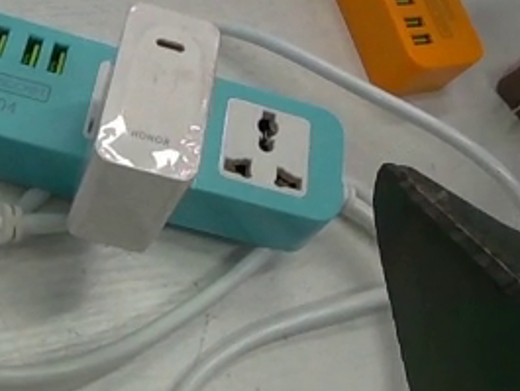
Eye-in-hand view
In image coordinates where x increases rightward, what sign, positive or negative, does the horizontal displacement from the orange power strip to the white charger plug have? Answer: negative
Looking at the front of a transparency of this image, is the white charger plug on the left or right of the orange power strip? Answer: left
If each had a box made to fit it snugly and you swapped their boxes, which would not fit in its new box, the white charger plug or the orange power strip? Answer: the orange power strip
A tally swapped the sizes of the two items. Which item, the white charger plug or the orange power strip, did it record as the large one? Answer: the white charger plug
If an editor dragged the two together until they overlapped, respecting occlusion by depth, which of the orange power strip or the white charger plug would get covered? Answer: the orange power strip
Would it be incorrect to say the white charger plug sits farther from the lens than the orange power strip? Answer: yes
